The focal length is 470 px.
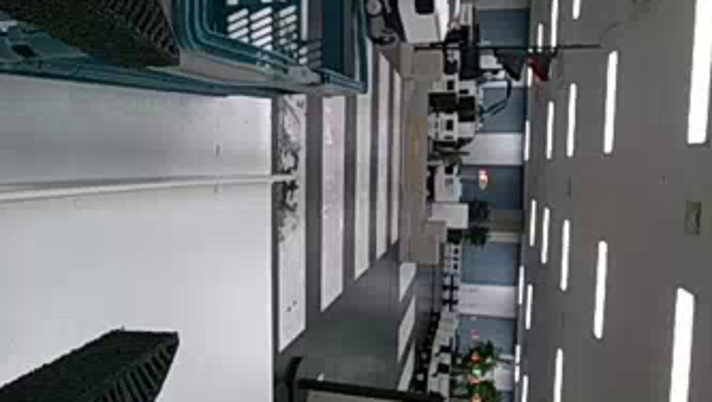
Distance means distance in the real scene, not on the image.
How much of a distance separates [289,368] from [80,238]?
2.600m

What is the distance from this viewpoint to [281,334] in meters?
2.594

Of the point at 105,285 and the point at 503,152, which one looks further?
the point at 503,152

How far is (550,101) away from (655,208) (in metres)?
6.234

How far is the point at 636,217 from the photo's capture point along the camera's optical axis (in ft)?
15.931

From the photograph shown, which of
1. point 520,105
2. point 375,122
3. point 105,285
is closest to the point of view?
point 105,285

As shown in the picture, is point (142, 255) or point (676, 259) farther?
point (676, 259)

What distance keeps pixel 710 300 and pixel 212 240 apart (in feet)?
12.884

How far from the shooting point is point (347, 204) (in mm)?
3840

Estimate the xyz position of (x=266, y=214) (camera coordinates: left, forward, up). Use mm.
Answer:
(123, 635, -19)

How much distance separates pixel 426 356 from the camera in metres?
9.650

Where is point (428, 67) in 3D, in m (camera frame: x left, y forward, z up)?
(-1.048, 6.706, 1.935)

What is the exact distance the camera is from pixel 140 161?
1.324 ft

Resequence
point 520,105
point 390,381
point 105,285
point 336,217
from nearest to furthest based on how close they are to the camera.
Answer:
point 105,285
point 336,217
point 390,381
point 520,105

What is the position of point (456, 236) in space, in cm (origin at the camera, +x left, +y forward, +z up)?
(-303.8, 1411.6, -107.1)

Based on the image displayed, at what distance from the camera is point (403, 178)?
6.697 metres

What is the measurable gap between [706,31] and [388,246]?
3689 millimetres

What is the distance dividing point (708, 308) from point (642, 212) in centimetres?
153.9

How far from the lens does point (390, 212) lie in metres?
5.874

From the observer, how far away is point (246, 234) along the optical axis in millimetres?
580

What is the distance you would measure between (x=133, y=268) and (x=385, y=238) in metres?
5.269

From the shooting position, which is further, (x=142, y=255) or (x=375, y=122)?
(x=375, y=122)

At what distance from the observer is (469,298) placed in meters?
14.453
